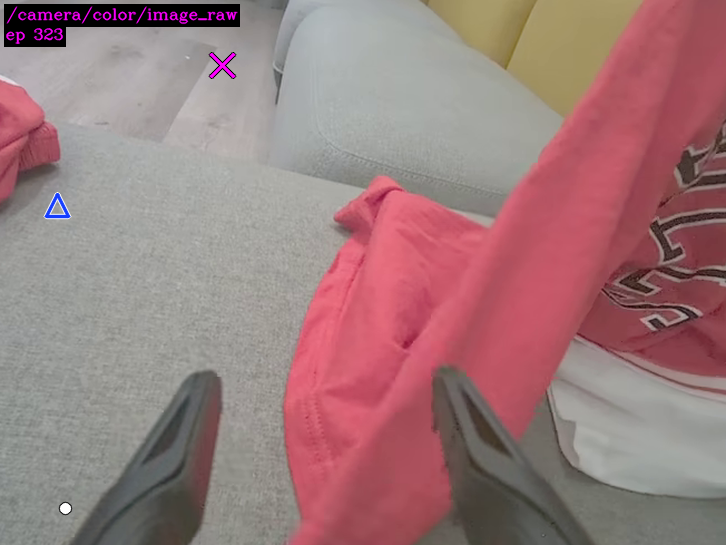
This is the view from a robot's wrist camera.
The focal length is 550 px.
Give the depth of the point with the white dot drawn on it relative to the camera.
164 millimeters.
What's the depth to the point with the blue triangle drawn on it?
301 millimeters.
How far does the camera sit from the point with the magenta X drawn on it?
2077 millimeters.
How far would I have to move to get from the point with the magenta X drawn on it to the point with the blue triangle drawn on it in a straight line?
1950 millimeters.
